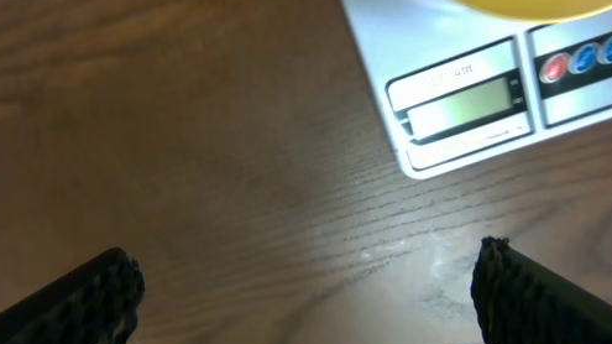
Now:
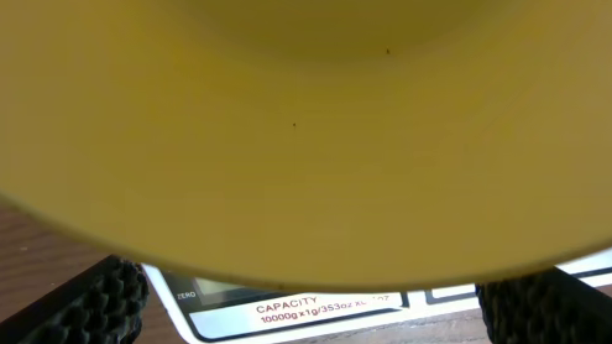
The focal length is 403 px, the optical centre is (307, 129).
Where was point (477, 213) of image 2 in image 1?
[589, 1]
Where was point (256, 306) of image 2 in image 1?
[446, 141]
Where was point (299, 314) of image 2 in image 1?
[470, 145]
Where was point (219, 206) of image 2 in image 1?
[505, 10]
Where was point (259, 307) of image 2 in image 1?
[448, 142]
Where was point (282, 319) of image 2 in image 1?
[461, 149]
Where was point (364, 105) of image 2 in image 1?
out of view
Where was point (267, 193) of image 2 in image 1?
[516, 9]
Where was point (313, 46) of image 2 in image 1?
out of view
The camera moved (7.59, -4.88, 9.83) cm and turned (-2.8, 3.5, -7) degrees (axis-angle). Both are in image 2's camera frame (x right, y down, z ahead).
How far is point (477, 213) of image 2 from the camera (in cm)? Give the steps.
Same point in image 1: (589, 1)
Lens distortion: small
Without the rotation = (589, 1) rotated by (2.8, -3.5, 7) degrees = (572, 18)
Parallax in y = 18 - 213 = -195 px
Pixels from centre = 18 - 129 = -111 px
Depth = (focal length * move down - pixels from centre * move ahead) / parallax = (403 * (-4.88) - (-111) * 9.83) / (-195) = (-1966.64 - (-1091.13)) / (-195) = -875.51 / (-195) = 4.5 cm
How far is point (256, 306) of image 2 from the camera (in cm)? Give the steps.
Same point in image 1: (446, 141)
Lens distortion: small
Without the rotation = (446, 141) rotated by (2.8, -3.5, 7) degrees = (418, 136)
Parallax in y = 136 - 306 = -170 px
Pixels from centre = 136 - 129 = 7 px
Depth = (focal length * move down - pixels from centre * move ahead) / parallax = (403 * (-4.88) - 7 * 9.83) / (-170) = (-1966.64 - 68.81) / (-170) = -2035.45 / (-170) = 12.0 cm
